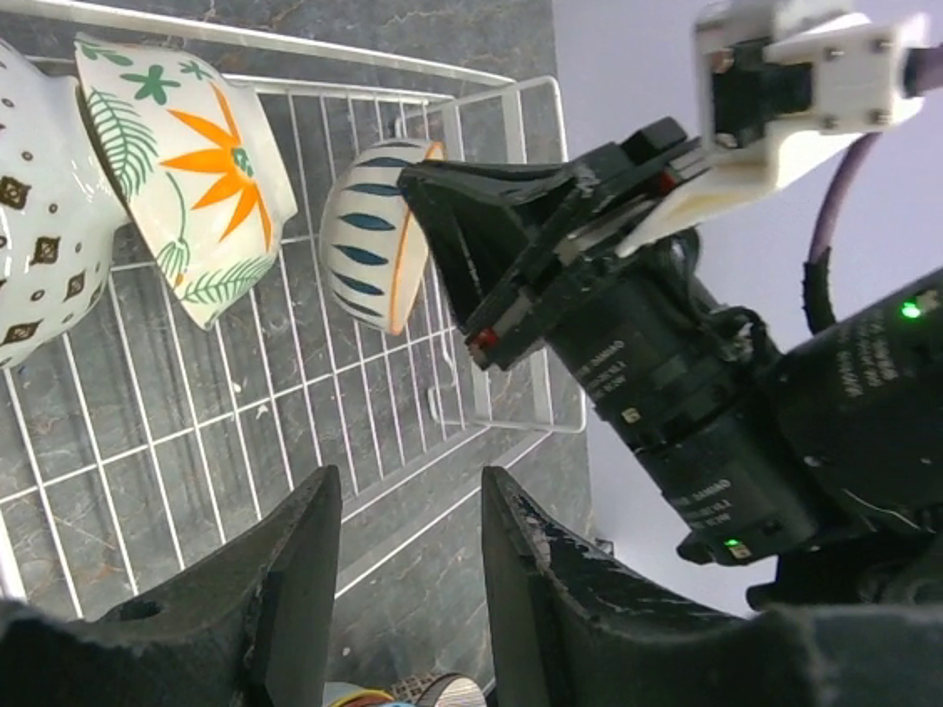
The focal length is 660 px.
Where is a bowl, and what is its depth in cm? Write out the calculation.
Location: (372, 243)
Endpoints: (363, 322), (389, 140)
Apparent span = sqrt((389 - 363)^2 + (322 - 140)^2) = 184 px
True span ≈ 9.7 cm
Depth = focal length * true span / apparent span = 660 * 9.7 / 184 = 34.8 cm
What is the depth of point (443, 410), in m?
0.59
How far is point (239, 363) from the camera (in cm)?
40.9
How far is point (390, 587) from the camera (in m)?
0.53
